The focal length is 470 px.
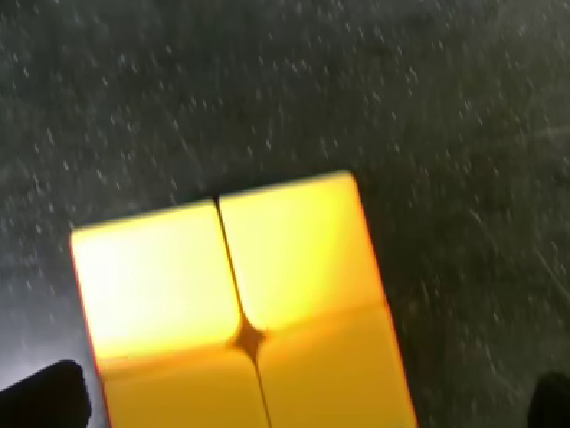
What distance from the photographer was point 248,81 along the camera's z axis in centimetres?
13.9

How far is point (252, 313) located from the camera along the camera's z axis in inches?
3.15

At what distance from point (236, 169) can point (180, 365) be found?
69 mm

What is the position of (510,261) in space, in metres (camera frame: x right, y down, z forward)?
(0.068, 0.014, 0.138)

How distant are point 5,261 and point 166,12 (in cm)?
8.2

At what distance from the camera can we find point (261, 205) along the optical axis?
0.083m

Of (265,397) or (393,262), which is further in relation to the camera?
(393,262)

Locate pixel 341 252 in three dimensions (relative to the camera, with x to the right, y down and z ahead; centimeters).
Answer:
(1.0, 0.7, 8.3)

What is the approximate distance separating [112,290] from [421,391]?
9.2 cm

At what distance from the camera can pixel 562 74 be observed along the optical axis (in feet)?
0.487

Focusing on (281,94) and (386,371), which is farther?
(281,94)

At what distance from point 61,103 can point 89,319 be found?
0.257 feet

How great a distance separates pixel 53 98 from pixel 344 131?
0.082 metres

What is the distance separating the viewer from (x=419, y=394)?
0.427 ft

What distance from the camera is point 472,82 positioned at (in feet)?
0.477

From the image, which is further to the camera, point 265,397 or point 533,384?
point 533,384

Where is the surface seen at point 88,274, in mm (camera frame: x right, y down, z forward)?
(-33, 10, 80)

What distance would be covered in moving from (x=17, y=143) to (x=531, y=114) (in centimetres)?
15.1

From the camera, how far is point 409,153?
14.0 centimetres

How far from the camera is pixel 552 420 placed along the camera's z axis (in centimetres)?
8.4

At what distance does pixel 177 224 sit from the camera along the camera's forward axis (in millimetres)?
81
